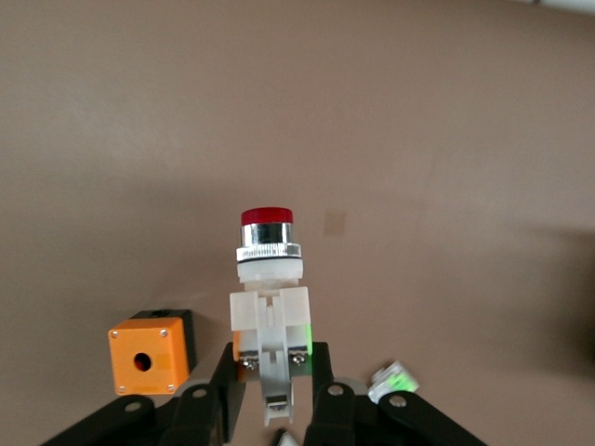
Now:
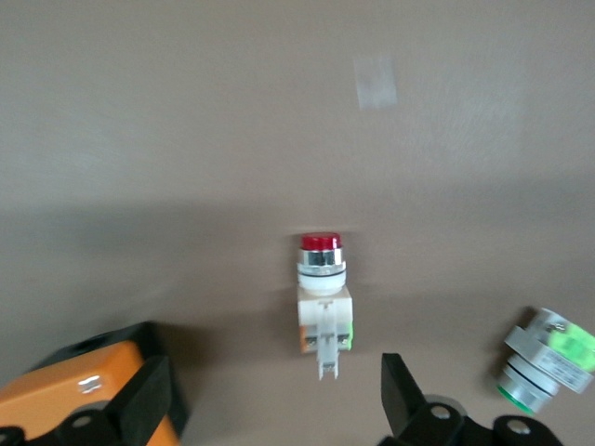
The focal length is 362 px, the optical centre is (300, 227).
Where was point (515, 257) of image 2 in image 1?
[388, 331]
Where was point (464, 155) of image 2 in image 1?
[371, 271]
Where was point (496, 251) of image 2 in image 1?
[378, 325]
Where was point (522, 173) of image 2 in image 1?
[401, 288]
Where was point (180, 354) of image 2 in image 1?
[201, 331]
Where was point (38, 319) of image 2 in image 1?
[136, 292]
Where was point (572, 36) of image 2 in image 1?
[440, 226]
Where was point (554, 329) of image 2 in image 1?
[393, 373]
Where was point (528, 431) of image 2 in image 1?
on the gripper
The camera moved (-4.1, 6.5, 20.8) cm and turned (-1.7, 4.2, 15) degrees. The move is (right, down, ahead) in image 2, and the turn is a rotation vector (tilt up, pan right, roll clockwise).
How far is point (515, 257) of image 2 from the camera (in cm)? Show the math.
Same point in image 1: (388, 331)
Lens distortion: small
Without the rotation = (388, 331) rotated by (1.7, -4.2, -15) degrees = (382, 296)
Parallax in x = 382 - 515 = -133 px
Pixels from centre = 382 - 300 = 82 px
Depth = (focal length · move right - pixels from centre · move ahead) / parallax = (362 · (-4.1) - 82 · 20.8) / (-133) = (-1484.2 - 1705.6) / (-133) = -3189.8 / (-133) = 24.0 cm
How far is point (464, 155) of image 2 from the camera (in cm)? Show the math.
Same point in image 1: (371, 271)
Lens distortion: small
Without the rotation = (371, 271) rotated by (1.7, -4.2, -15) degrees = (351, 244)
Parallax in x = 351 - 464 = -113 px
Pixels from centre = 351 - 300 = 51 px
Depth = (focal length · move right - pixels from centre · move ahead) / parallax = (362 · (-4.1) - 51 · 20.8) / (-113) = (-1484.2 - 1060.8) / (-113) = -2545 / (-113) = 22.5 cm
